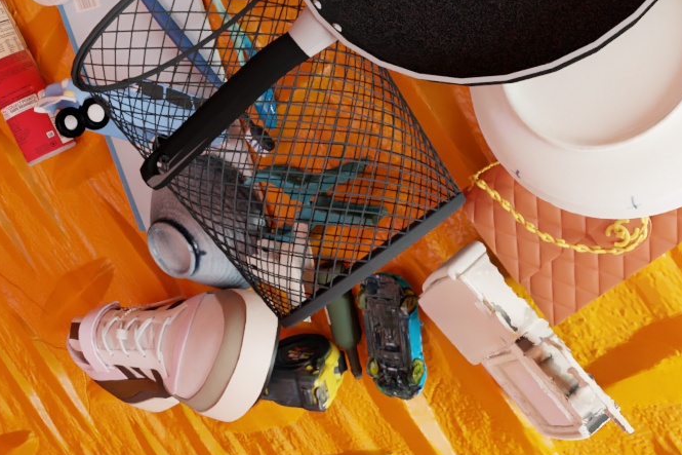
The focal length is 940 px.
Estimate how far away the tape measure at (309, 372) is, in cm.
79.4
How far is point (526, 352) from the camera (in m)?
0.574
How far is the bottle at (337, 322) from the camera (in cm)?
77.3
